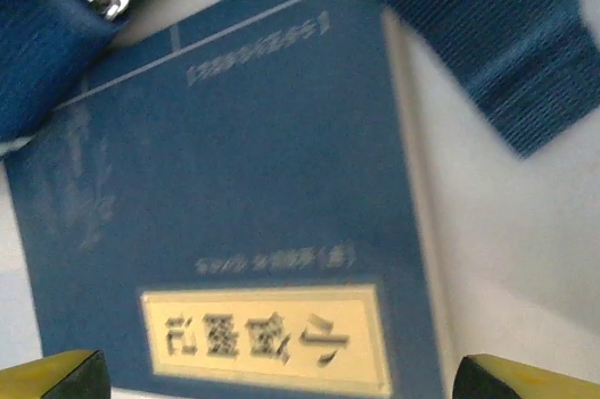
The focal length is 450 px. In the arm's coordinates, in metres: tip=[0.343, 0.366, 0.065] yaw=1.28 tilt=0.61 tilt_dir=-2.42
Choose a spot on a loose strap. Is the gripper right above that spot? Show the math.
Loose strap: at (482, 43)
Spot straight below the gripper: (343, 321)
Error right in the image ≈ 0.030 m
Error up in the image ≈ 0.070 m
Image right, in the arm's axes = (cos(yaw), sin(yaw)) = (cos(1.28), sin(1.28)) = (0.287, 0.958)
Image up, in the arm's axes = (-sin(yaw), cos(yaw)) = (-0.958, 0.287)
Move = error right · image right + error up · image up = 0.030 · (0.287, 0.958) + 0.070 · (-0.958, 0.287) = (-0.058, 0.049) m
New position = tip + move = (0.343, 0.366) + (-0.058, 0.049) = (0.285, 0.415) m
Length of the move = √((-0.058)² + 0.049²) = 0.076 m
Lined up (within 0.02 m)? 0.076 ≥ 0.02, so no
